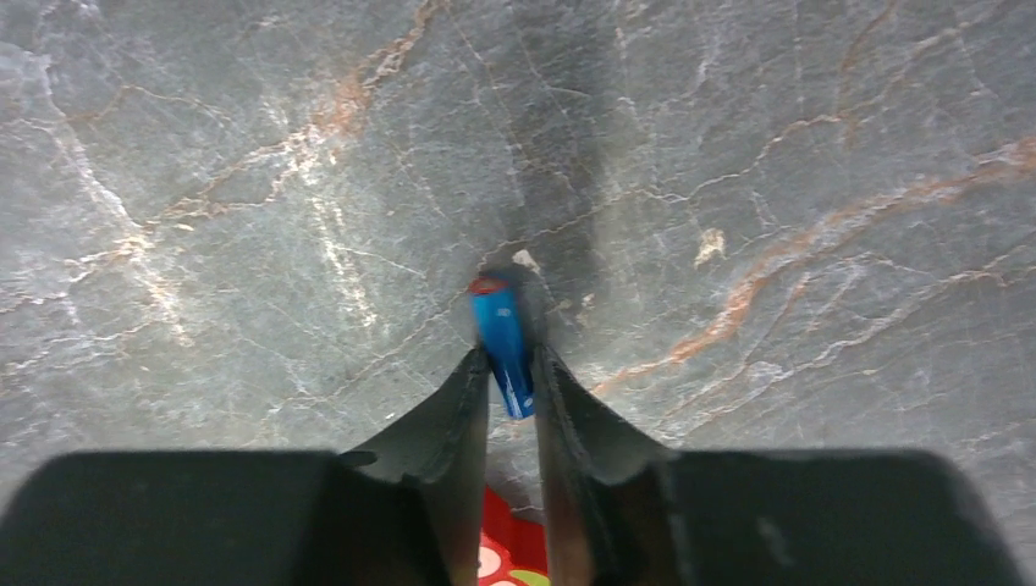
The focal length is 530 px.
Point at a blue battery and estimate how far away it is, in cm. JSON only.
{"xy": [497, 320], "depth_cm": 13.5}
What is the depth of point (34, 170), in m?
0.123
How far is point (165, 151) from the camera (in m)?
0.121
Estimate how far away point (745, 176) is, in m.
0.127
